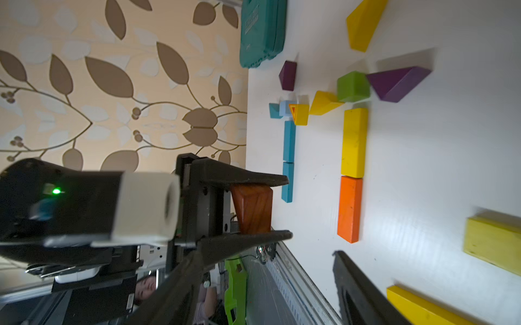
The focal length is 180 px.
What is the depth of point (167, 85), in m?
0.687
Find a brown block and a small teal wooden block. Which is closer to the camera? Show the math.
Brown block: pixel (252, 197), depth: about 16.3 cm
Small teal wooden block: pixel (288, 167), depth: about 41.3 cm
Comparison: 16.3 < 41.3
Answer: brown block
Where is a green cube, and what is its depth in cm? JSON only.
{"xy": [353, 90], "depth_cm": 23.6}
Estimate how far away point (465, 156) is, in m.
0.162
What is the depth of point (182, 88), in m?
0.707
